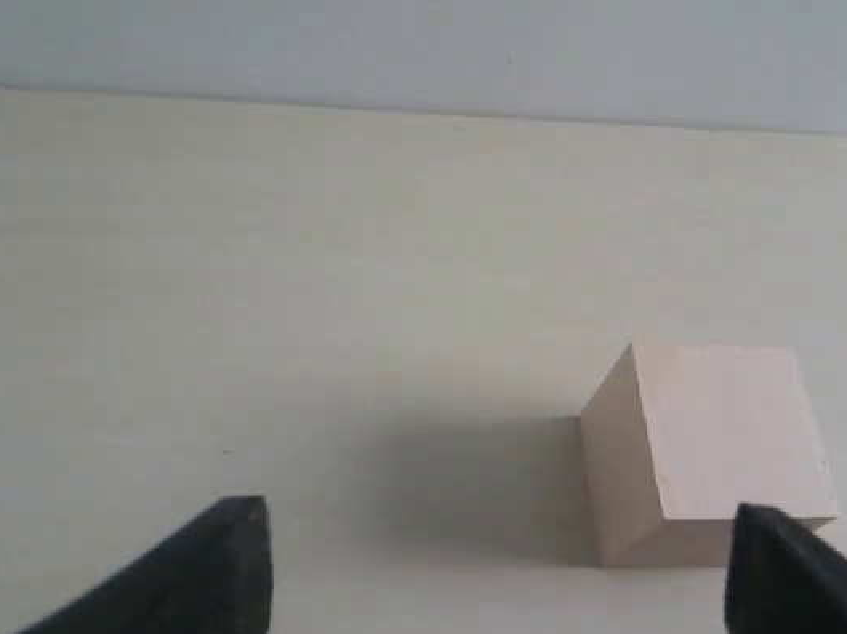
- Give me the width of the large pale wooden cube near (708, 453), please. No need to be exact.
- The span of the large pale wooden cube near (708, 453) from edge to edge is 0.11 meters.
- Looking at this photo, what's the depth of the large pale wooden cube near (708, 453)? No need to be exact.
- Looking through the camera, the large pale wooden cube near (708, 453) is about 0.32 meters away.
